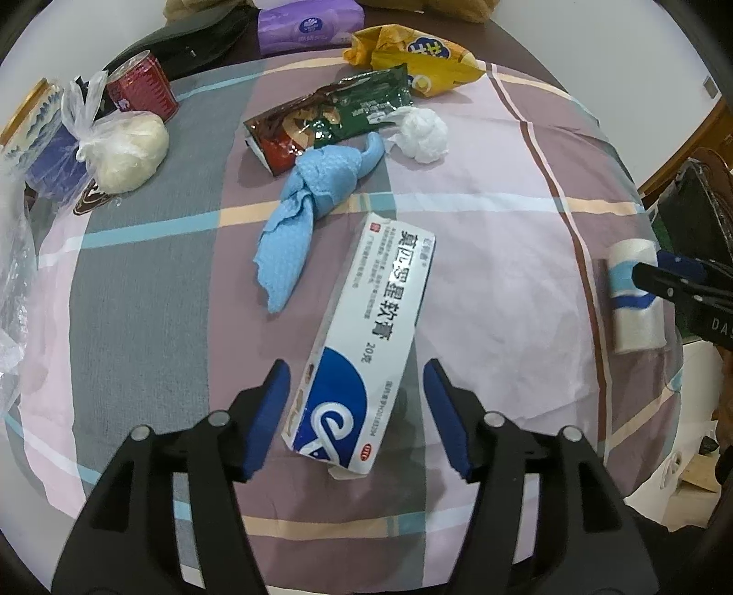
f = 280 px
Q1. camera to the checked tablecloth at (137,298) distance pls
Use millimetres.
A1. about 159 millimetres

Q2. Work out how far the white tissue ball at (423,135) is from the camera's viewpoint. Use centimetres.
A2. about 17.1 centimetres

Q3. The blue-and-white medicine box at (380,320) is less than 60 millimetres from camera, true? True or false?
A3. false

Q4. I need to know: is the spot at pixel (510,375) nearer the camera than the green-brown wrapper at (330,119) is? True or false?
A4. true

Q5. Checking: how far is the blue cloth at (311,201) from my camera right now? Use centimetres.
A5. about 15.5 centimetres

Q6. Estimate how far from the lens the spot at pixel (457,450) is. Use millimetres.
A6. about 73 millimetres

